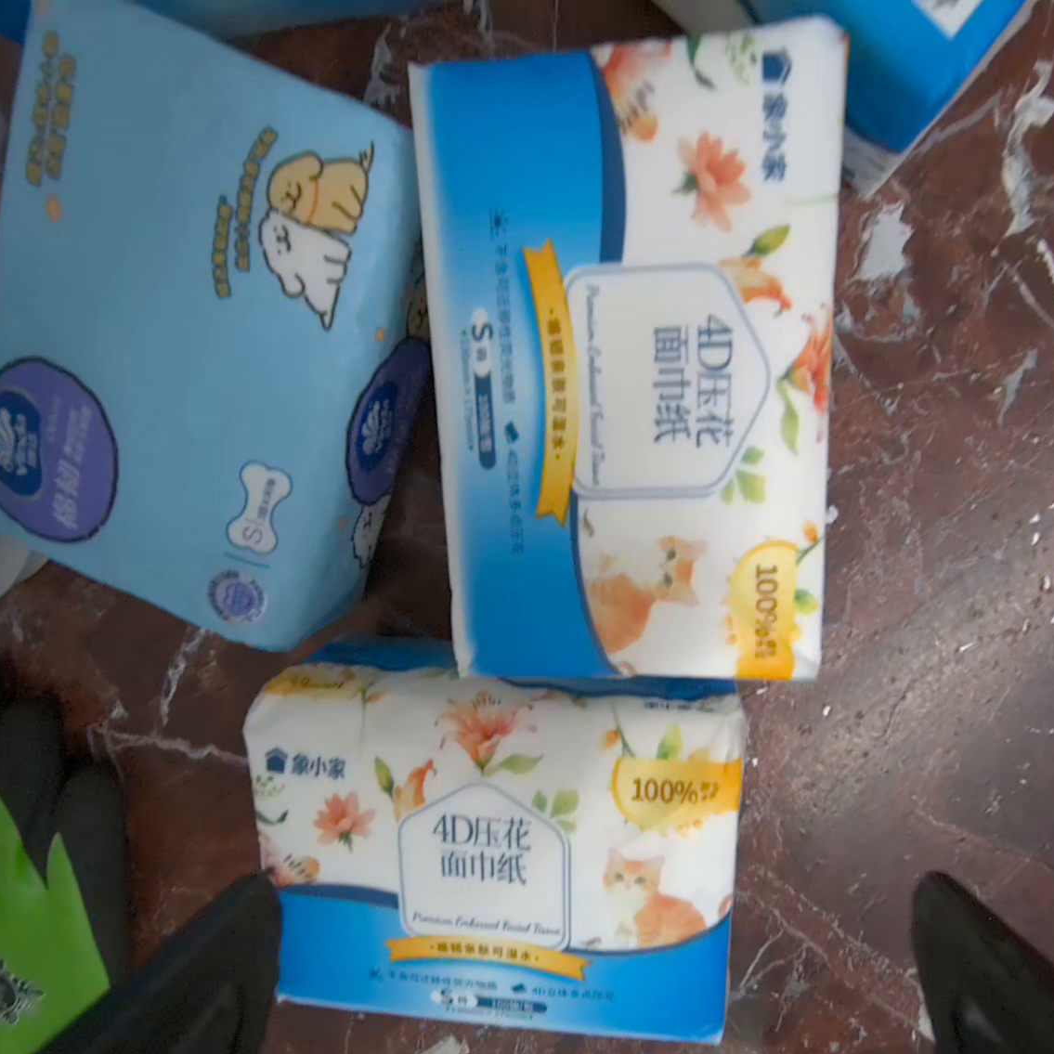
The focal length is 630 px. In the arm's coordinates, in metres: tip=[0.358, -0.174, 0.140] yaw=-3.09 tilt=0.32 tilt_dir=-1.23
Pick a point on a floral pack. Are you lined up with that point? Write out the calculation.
Floral pack: at (498, 829)
Where the gripper would land: (627, 726)
Error right in the image ≈ -0.032 m
Error up in the image ≈ -0.023 m
Image right, in the arm's axes = (cos(yaw), sin(yaw)) = (cos(-3.09), sin(-3.09)) = (-0.999, -0.052)
Image up, in the arm's axes = (-sin(yaw), cos(yaw)) = (0.052, -0.999)
Move = error right * image right + error up * image up = -0.032 * (-0.999, -0.052) + (-0.023) * (0.052, -0.999) = (0.031, 0.025) m
New position = tip + move = (0.358, -0.174) + (0.031, 0.025) = (0.389, -0.149) m
Distance to move = sqrt(0.031^2 + 0.025^2) = 0.040 m
Lined up (within 0.02 m)? 0.040 >= 0.02, so no
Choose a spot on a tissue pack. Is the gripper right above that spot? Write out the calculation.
Tissue pack: at (201, 381)
Where the gripper would land: (627, 726)
Error right in the image ≈ -0.108 m
Error up in the image ≈ 0.081 m
Image right, in the arm's axes = (cos(yaw), sin(yaw)) = (cos(-3.09), sin(-3.09)) = (-0.999, -0.052)
Image up, in the arm's axes = (-sin(yaw), cos(yaw)) = (0.052, -0.999)
Move = error right * image right + error up * image up = -0.108 * (-0.999, -0.052) + 0.081 * (0.052, -0.999) = (0.112, -0.075) m
New position = tip + move = (0.358, -0.174) + (0.112, -0.075) = (0.470, -0.249) m
Distance to move = sqrt(0.112^2 + (-0.075)^2) = 0.135 m
Lined up (within 0.02 m)? 0.135 >= 0.02, so no
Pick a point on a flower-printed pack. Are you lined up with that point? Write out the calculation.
Flower-printed pack: at (634, 238)
Where the gripper would land: (627, 726)
Error right in the image ≈ 0.002 m
Error up in the image ≈ 0.104 m
Image right, in the arm's axes = (cos(yaw), sin(yaw)) = (cos(-3.09), sin(-3.09)) = (-0.999, -0.052)
Image up, in the arm's axes = (-sin(yaw), cos(yaw)) = (0.052, -0.999)
Move = error right * image right + error up * image up = 0.002 * (-0.999, -0.052) + 0.104 * (0.052, -0.999) = (0.003, -0.104) m
New position = tip + move = (0.358, -0.174) + (0.003, -0.104) = (0.361, -0.278) m
Distance to move = sqrt(0.003^2 + (-0.104)^2) = 0.104 m
Lined up (within 0.02 m)? 0.104 >= 0.02, so no
